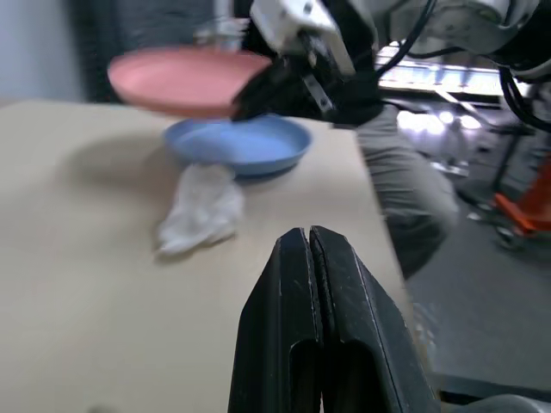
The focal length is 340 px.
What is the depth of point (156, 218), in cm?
31.1
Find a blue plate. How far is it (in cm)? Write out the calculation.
Position in the image: (264, 145)
Edges: (172, 151), (310, 142)
Apparent size = √((310 − 172)² + (151 − 142)²) = 138 px
Real size ≈ 17.4 cm
Distance = focal length × real size / apparent size = 340 × 17.4 / 138 = 42.9 cm
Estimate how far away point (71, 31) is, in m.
0.909
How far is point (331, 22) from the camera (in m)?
0.255
